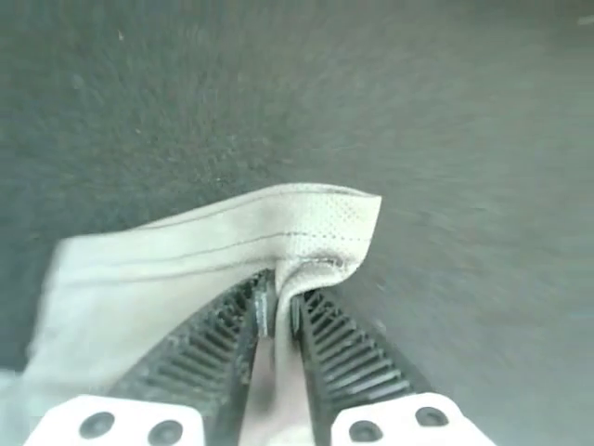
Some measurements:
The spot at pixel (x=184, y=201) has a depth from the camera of 15.7 cm.
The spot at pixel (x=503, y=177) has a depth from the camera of 16.2 cm.
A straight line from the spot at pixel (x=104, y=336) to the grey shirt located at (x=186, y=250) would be 3.9 cm long.
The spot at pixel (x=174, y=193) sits 15.7 cm from the camera.
